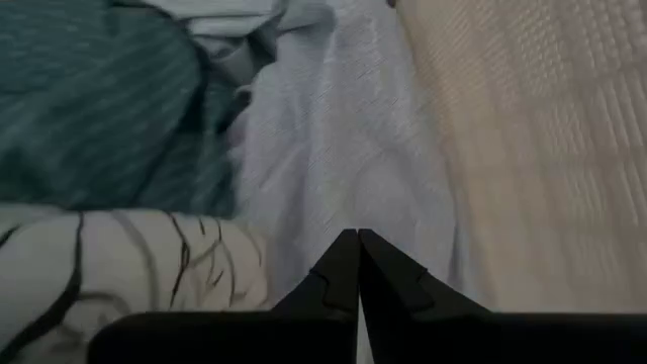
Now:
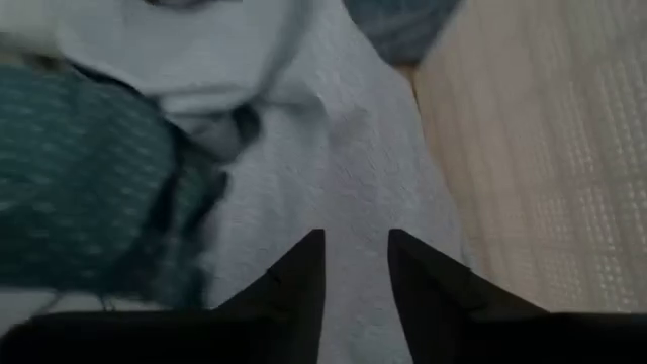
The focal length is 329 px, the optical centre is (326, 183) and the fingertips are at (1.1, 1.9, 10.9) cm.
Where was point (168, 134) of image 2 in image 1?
[195, 55]
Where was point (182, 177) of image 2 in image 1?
[208, 91]
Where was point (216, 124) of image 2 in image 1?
[236, 48]
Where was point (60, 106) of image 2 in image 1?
[102, 26]
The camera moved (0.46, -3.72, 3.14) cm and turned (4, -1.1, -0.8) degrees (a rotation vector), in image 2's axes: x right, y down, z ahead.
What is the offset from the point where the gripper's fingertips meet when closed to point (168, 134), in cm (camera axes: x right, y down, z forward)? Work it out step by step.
Same point in image 1: (195, 55)
Lens distortion: small
Without the rotation = (195, 55) rotated by (-4, 1.1, 0.8) degrees = (207, 80)
Disparity in y = 80 - 134 = -54 px
Pixels from centre = 80 - 183 = -103 px
Depth = (focal length * move down - pixels from centre * move ahead) / disparity = (329 * (-3.72) - (-103) * 3.14) / (-54) = (-1223.88 - (-323.42)) / (-54) = -900.46 / (-54) = 16.7 cm
Right of the camera = (x - centre x) * depth / focal length = (168 - 326) * 16.7 / 329 = -8.0 cm
Down from the camera = (y - centre y) * depth / focal length = (134 - 183) * 16.7 / 329 = -2.5 cm
Offset = (right, down, depth) - fingertips = (-8.0, -2.5, 16.7) - (1.1, 1.9, 10.9) = (-9.1, -4.4, 5.8) cm
Between the fingers? no
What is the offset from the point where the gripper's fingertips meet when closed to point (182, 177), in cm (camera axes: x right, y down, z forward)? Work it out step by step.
Same point in image 1: (208, 91)
Lens distortion: small
Without the rotation = (208, 91) rotated by (-4, 1.1, 0.8) degrees = (218, 114)
Disparity in y = 114 - 177 = -63 px
Pixels from centre = 114 - 183 = -69 px
Depth = (focal length * move down - pixels from centre * move ahead) / disparity = (329 * (-3.72) - (-69) * 3.14) / (-63) = (-1223.88 - (-216.66)) / (-63) = -1007.22 / (-63) = 16.0 cm
Right of the camera = (x - centre x) * depth / focal length = (182 - 326) * 16.0 / 329 = -7.0 cm
Down from the camera = (y - centre y) * depth / focal length = (177 - 183) * 16.0 / 329 = -0.3 cm
Offset = (right, down, depth) - fingertips = (-7.0, -0.3, 16.0) - (1.1, 1.9, 10.9) = (-8.1, -2.2, 5.1) cm
Between the fingers? no
